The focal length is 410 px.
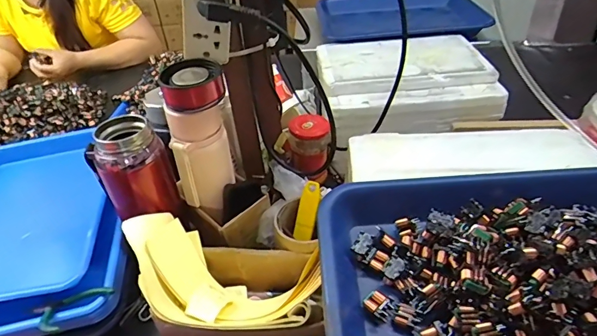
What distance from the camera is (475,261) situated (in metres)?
0.318

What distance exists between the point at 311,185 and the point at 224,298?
0.572ft

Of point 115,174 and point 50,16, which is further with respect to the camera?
point 50,16

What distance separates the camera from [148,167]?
495mm

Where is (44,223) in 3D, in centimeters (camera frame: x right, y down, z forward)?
(-36.2, 8.0, 59.1)

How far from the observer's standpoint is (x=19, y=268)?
53.5 cm

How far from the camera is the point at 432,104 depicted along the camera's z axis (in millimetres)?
652

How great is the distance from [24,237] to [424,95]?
624 mm

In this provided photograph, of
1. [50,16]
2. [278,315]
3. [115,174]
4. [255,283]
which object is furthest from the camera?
[50,16]

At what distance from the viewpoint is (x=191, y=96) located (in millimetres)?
454

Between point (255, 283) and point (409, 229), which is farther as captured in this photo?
point (255, 283)

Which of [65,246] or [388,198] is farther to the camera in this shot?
[65,246]

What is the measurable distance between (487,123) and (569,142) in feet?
0.616

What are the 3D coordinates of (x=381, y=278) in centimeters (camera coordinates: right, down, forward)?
(7.2, 9.6, 35.9)

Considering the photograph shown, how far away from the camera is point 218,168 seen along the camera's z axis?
1.776ft

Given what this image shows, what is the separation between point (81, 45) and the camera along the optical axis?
1181 millimetres

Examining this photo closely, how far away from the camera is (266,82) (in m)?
0.543

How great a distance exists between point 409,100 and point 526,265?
0.386 metres

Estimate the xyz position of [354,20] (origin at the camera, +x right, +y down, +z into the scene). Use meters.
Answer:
(0.126, -0.332, 0.935)

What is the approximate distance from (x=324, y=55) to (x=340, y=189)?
17.83 inches

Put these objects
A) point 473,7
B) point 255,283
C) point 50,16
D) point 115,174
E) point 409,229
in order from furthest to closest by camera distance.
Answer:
point 50,16 > point 473,7 > point 255,283 > point 115,174 > point 409,229

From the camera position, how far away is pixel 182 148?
491 mm

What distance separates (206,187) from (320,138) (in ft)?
0.659
